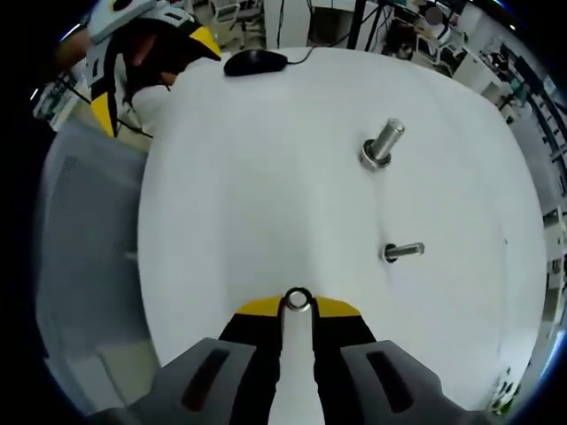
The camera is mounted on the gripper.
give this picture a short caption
robot gripper working with metal hardware

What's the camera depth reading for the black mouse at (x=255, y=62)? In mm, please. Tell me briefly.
Roughly 226 mm.

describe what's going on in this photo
a gripper with black and yellow fingertips is holding or hovering over a small metal ring above a white table. a couple of metal bolts lie on the table, and there's a black mouse near the far edge. another gripper, a grey bin and a cluttered workspace with chairs are visible around it.

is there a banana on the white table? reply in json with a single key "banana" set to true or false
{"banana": false}

